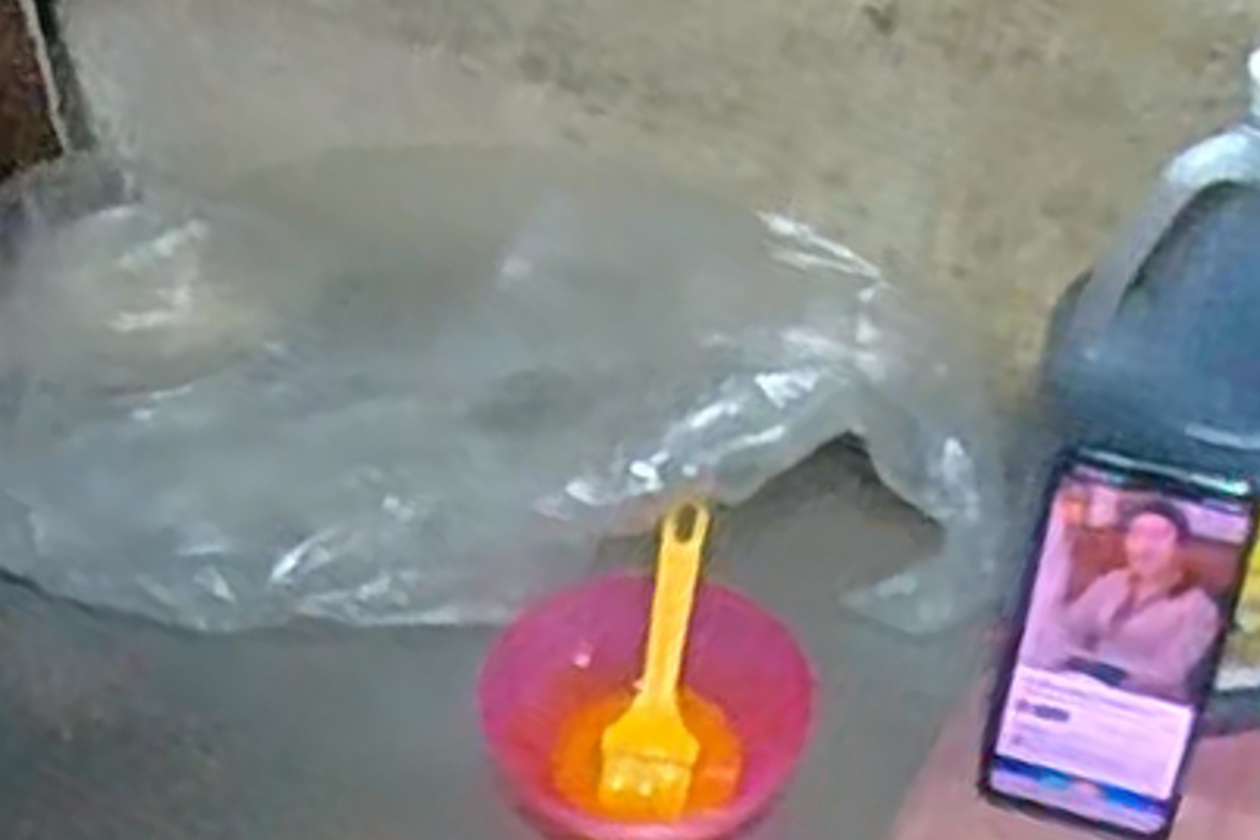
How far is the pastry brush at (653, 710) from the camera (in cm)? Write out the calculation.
Edges: (679, 504), (657, 821)
Physical size across the view ≈ 14.2 cm
Size in pixels = √((679 − 657)² + (821 − 504)²) = 318 px
Focal length ≈ 1940 px
Depth = focal length × physical size ÷ size in pixels = 1940 × 14.2 ÷ 318 = 86.6 cm
